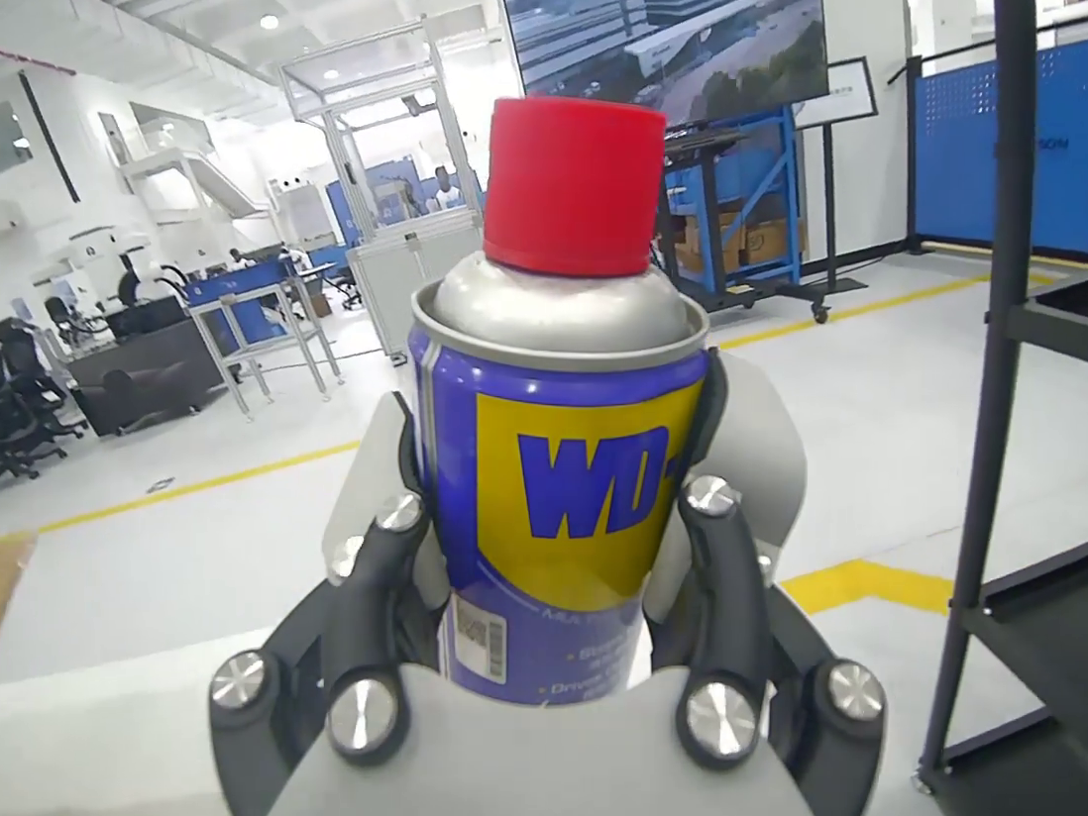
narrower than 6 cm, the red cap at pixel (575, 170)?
Yes
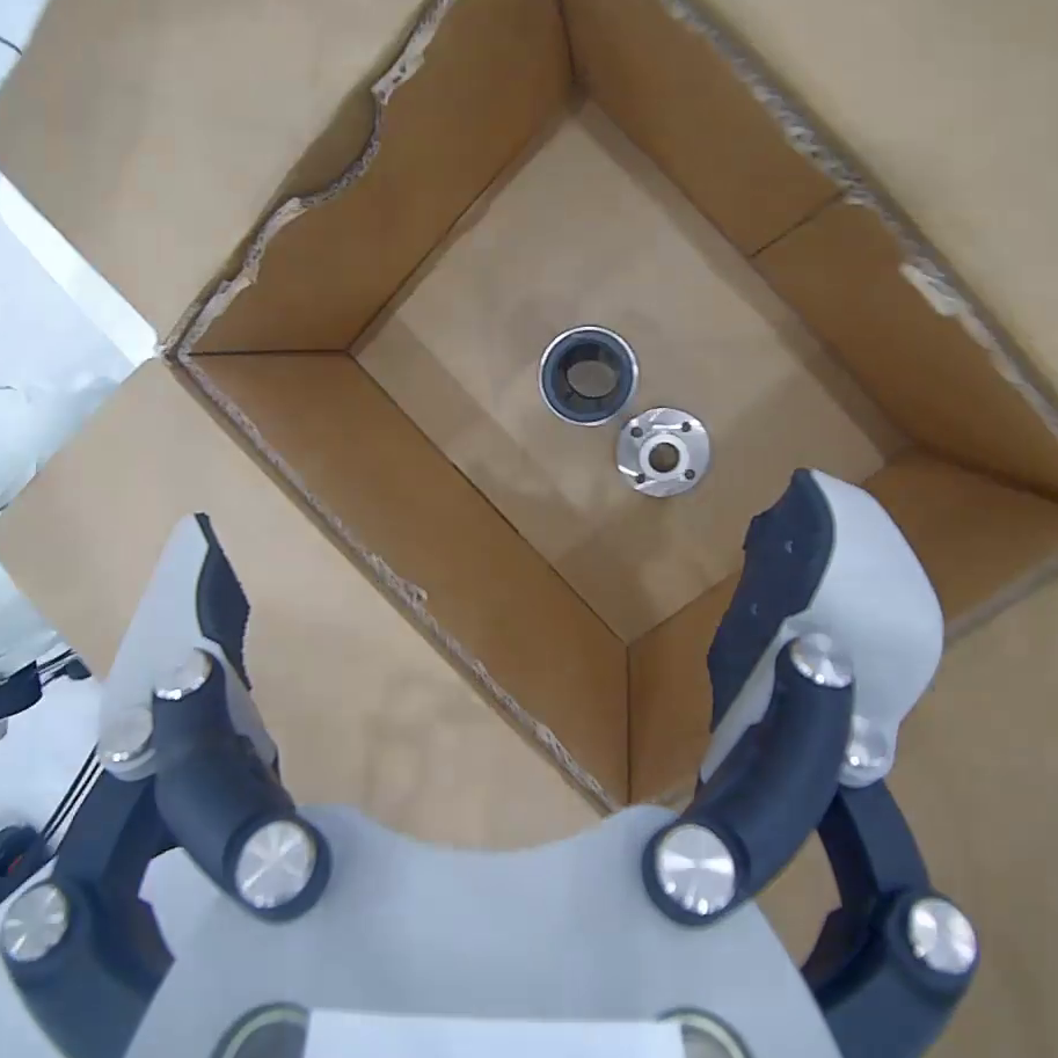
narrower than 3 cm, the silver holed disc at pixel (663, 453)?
No
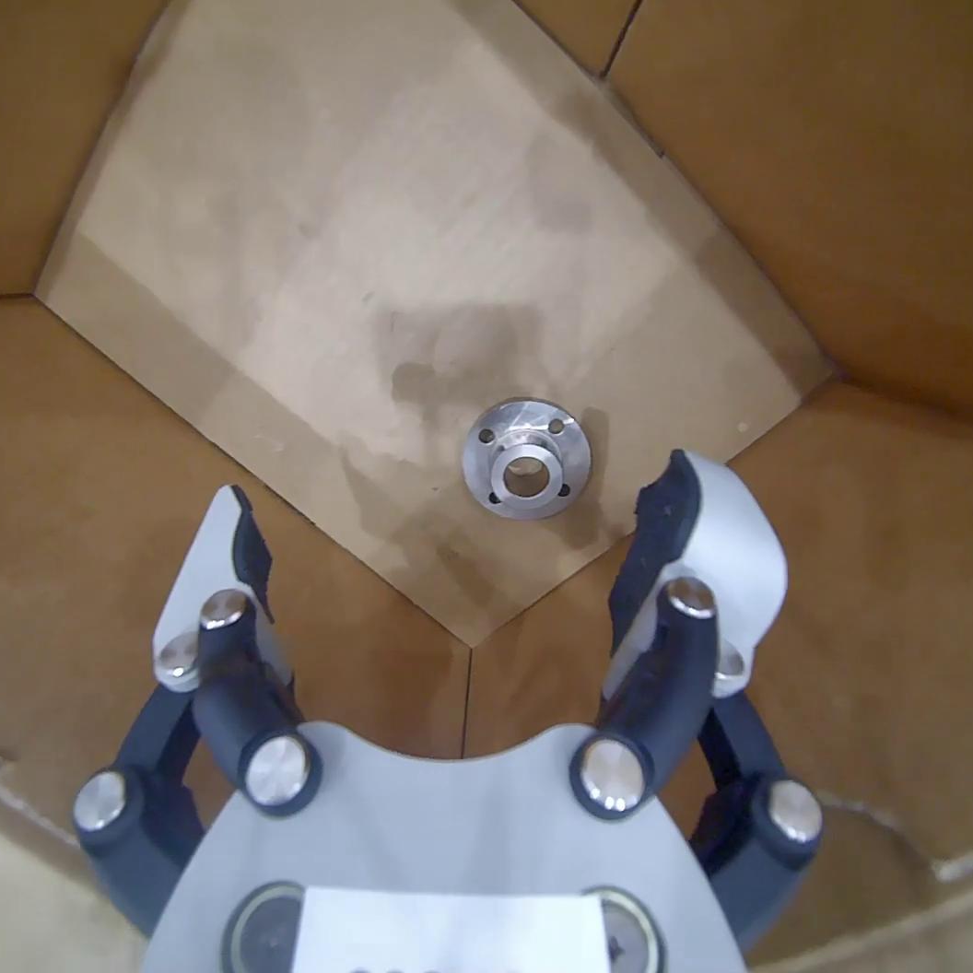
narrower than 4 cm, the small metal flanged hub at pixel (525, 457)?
No
